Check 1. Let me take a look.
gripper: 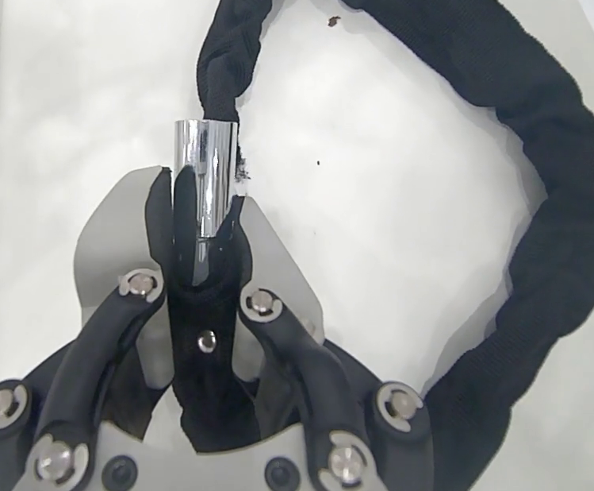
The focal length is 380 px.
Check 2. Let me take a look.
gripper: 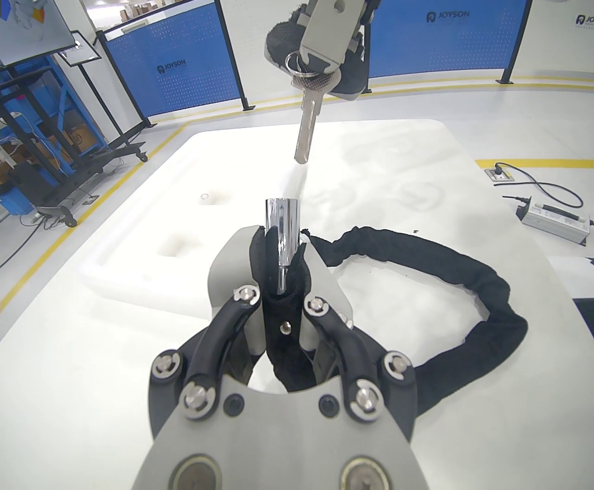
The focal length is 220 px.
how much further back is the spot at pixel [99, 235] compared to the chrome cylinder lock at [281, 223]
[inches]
8.6 inches.

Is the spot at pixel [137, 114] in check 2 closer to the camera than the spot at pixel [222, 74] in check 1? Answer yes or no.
No.

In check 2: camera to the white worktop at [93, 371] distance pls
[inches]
7.6 inches.

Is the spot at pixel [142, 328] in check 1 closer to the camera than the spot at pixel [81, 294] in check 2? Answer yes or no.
Yes.

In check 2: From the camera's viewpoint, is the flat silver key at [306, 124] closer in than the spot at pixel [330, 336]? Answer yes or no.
No.

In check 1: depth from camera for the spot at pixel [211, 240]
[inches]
4.2 inches.

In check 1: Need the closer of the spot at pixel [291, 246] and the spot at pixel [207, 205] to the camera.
The spot at pixel [207, 205].

